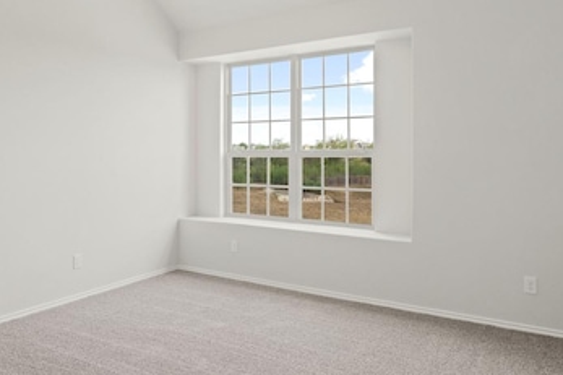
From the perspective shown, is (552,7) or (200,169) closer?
(552,7)

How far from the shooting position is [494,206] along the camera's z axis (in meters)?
3.85

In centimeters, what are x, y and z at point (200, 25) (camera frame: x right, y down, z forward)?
(-83, -165, 512)

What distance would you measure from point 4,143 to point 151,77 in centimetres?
168

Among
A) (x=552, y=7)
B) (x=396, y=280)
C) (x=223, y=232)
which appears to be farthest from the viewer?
(x=223, y=232)

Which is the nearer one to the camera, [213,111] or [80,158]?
[80,158]

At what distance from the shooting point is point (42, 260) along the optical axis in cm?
409

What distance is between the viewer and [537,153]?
366cm

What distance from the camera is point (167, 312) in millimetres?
4086

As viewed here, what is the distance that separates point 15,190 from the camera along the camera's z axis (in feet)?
12.6

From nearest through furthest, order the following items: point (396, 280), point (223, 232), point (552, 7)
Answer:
point (552, 7) → point (396, 280) → point (223, 232)

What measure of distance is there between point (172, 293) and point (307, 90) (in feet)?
7.59

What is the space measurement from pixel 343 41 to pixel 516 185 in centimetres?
188

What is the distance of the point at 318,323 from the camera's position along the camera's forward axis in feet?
12.8

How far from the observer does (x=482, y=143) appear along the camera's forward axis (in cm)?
386

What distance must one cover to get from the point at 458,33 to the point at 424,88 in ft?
1.55

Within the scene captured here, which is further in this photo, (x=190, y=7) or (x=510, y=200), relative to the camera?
(x=190, y=7)

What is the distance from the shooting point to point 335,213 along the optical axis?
5.06 metres

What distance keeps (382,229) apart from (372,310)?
0.78 m

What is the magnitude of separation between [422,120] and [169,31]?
2751 mm

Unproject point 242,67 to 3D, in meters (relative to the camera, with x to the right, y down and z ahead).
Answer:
(-0.42, -1.30, 5.49)

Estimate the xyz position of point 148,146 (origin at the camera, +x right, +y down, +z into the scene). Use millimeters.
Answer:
(-1312, -405, 5016)

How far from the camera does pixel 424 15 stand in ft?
13.2
